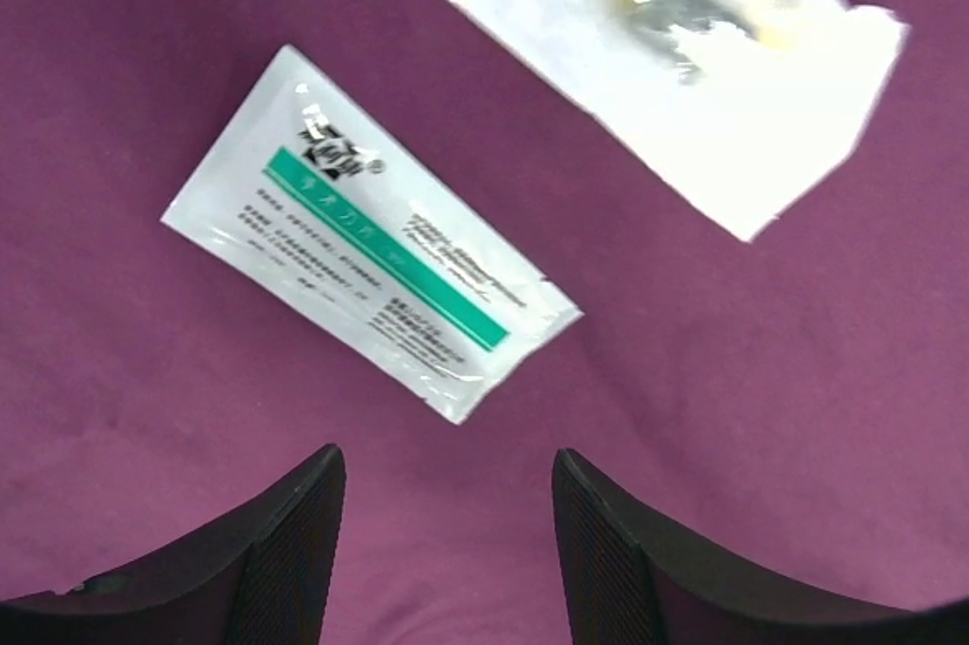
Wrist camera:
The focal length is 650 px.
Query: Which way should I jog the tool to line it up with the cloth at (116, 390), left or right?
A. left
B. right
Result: A
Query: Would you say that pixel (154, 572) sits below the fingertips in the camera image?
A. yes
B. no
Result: A
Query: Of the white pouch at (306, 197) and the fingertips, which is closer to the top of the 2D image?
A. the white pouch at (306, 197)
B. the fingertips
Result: A
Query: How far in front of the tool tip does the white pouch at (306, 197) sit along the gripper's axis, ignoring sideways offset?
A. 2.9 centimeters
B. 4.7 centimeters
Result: B
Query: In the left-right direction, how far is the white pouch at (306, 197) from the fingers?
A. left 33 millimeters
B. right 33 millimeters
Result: A
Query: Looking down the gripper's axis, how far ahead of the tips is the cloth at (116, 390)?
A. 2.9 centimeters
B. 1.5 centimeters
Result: A
